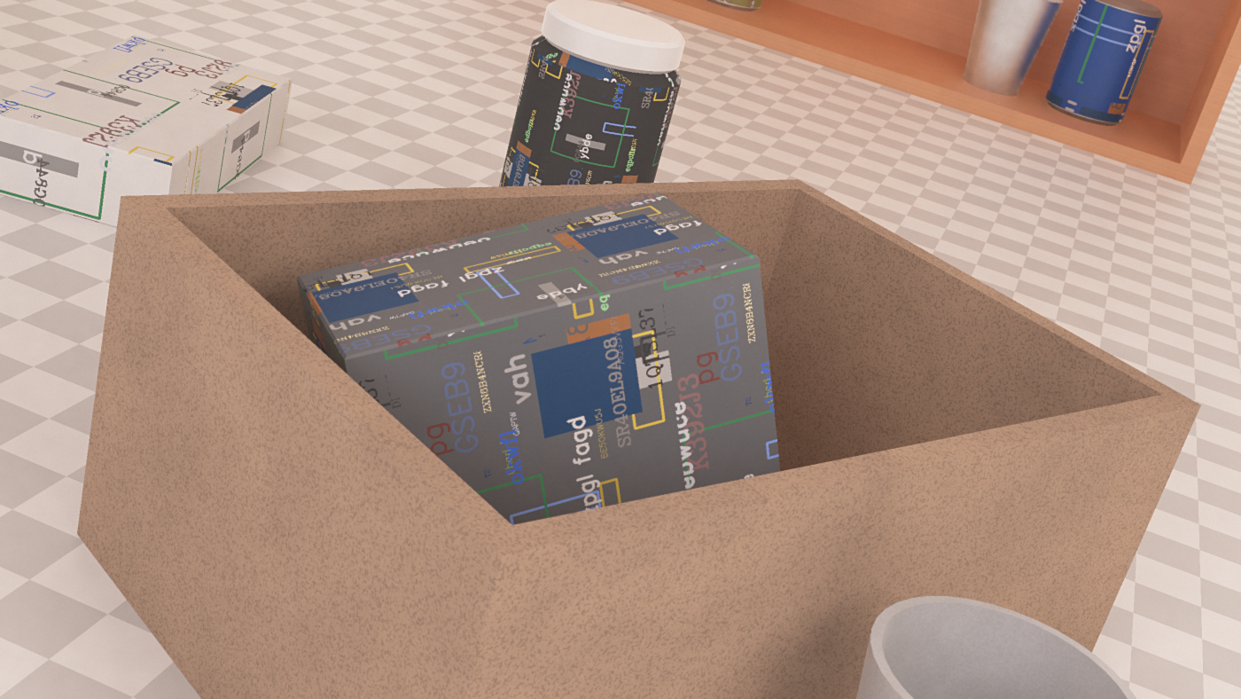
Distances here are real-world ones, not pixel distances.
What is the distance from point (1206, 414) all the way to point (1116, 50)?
2.105 ft

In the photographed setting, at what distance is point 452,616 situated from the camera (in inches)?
14.38

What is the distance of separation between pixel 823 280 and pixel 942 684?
0.241m

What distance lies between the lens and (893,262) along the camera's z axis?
0.628 m

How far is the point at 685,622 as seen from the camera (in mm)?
407

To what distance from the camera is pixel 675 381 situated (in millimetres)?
466

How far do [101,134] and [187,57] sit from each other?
0.506 ft

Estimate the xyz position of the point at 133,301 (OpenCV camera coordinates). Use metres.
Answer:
(-0.145, -0.014, 0.477)

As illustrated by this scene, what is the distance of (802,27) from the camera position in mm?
1543

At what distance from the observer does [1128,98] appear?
1474 mm

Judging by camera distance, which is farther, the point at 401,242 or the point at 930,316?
the point at 930,316

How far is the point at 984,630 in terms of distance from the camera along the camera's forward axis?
1.458 feet

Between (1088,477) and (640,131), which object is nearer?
(1088,477)

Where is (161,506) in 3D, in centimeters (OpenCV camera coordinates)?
(-13.6, 4.7, 47.5)

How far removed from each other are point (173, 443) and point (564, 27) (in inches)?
12.83

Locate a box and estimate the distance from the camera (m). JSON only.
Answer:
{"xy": [565, 355], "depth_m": 0.451}

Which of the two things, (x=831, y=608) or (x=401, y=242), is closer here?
(x=831, y=608)

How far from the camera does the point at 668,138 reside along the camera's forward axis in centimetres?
112.8
